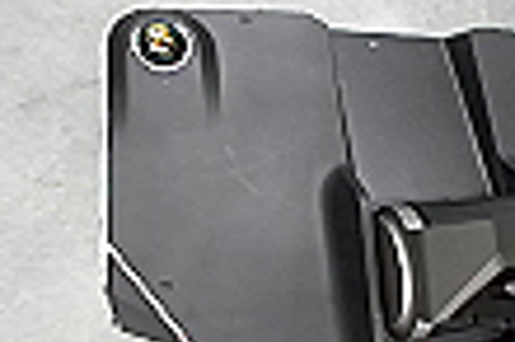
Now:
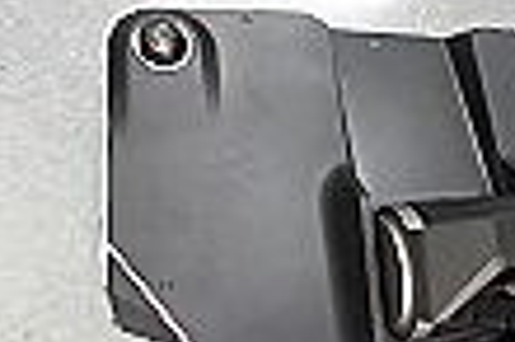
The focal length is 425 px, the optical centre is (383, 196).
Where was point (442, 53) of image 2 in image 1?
[442, 54]
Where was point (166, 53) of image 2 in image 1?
[165, 54]
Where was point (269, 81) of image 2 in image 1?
[269, 82]
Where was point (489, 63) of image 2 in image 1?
[489, 64]
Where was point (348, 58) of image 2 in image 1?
[348, 59]
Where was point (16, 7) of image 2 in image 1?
[16, 7]
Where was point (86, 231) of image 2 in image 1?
[86, 231]
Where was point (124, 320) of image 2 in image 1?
[123, 321]
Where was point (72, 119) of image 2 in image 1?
[72, 119]
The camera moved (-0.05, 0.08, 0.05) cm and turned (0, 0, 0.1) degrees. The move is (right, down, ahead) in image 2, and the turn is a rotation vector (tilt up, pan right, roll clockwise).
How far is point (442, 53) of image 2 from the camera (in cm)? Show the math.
In image 1: (442, 54)
Lens distortion: small
With the camera's turn undone = (442, 54) rotated by (0, 0, -0.1) degrees = (442, 54)
Disparity in y = 54 - 53 = 1 px, too small to triangulate
Depth ≈ 59.9 cm
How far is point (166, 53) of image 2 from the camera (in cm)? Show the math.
In image 1: (165, 54)
Lens distortion: small
With the camera's turn undone = (165, 54) rotated by (0, 0, -0.1) degrees = (165, 54)
Disparity in x = 165 - 166 = -1 px, too small to triangulate
Depth ≈ 40.9 cm
